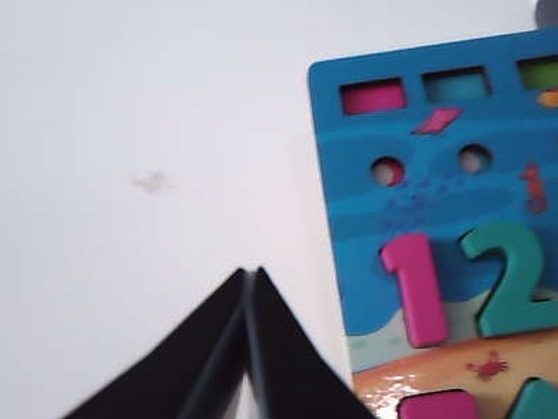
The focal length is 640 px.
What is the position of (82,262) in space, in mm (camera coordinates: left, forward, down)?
(87, 286, 23)

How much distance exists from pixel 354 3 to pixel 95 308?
0.779 ft

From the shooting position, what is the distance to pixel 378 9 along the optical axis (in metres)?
0.385

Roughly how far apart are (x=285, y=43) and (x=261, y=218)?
0.411ft

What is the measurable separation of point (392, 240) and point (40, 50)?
250 mm

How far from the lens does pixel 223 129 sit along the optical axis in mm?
327

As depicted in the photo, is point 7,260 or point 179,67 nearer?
point 7,260

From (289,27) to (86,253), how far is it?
180 mm

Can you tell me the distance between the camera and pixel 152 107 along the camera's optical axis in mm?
339

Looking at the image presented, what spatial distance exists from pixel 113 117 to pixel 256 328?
9.87 inches

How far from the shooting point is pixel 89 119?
13.27 inches

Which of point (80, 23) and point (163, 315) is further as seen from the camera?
point (80, 23)

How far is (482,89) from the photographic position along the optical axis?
257 millimetres

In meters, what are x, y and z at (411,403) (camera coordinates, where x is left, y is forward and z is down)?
(-0.043, 0.210, 0.063)

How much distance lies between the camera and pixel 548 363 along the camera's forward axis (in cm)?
21.7

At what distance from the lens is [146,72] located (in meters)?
0.357

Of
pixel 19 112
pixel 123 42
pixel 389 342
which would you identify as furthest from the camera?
pixel 123 42

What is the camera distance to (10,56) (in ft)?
1.223

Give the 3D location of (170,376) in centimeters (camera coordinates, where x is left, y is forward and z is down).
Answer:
(1.6, 9.6, 2.4)

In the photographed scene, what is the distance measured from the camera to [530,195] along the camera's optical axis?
0.238 metres

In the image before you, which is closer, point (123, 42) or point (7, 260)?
point (7, 260)

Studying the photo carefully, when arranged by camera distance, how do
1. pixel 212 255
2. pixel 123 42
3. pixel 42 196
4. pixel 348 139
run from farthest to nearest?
1. pixel 123 42
2. pixel 42 196
3. pixel 212 255
4. pixel 348 139

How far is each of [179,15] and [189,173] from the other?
0.128 meters
